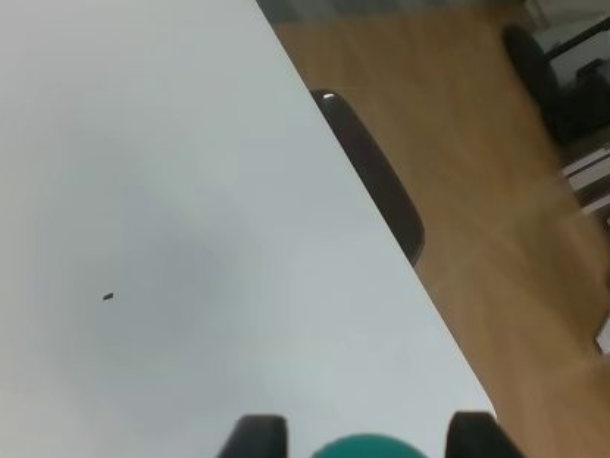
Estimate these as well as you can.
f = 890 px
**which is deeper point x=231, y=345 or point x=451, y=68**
Point x=451, y=68.

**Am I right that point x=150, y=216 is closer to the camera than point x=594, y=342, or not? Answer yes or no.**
Yes.

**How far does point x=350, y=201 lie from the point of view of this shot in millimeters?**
~526 mm.

